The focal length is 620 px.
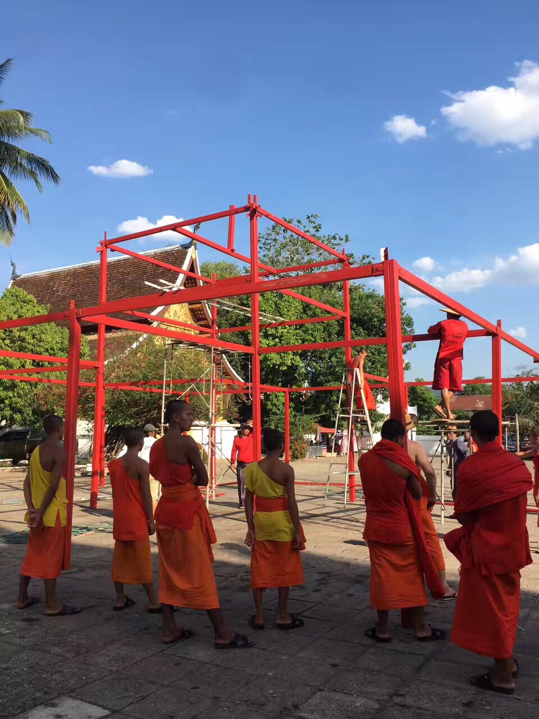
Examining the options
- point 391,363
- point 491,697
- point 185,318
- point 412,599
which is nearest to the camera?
point 491,697

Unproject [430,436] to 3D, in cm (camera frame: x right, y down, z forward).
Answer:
(615, 293, 2358)

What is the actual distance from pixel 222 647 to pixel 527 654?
2.02 m

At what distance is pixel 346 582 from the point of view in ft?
19.5

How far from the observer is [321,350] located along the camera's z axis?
26.7 meters

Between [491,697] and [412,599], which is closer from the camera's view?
[491,697]

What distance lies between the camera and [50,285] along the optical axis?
2750 cm

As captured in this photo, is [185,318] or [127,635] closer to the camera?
[127,635]

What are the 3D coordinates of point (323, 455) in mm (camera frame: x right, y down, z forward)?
(2630, 4674, 29938)

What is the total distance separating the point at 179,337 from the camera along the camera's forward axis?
953cm

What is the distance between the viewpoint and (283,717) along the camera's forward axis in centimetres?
319

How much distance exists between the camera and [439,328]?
25.0 ft

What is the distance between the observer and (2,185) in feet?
59.3

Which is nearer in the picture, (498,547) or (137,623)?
(498,547)

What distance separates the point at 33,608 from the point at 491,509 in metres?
3.88

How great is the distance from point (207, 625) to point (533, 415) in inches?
794

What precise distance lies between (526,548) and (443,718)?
1083 mm

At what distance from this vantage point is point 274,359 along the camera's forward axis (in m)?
25.9

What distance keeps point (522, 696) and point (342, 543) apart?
14.6ft

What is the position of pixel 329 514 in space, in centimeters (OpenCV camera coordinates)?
(101, 258, 1030)

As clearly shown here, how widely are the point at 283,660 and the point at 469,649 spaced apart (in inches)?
46.1

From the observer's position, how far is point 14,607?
524 cm

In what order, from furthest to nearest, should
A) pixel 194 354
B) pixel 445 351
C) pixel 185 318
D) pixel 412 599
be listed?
pixel 185 318 → pixel 194 354 → pixel 445 351 → pixel 412 599
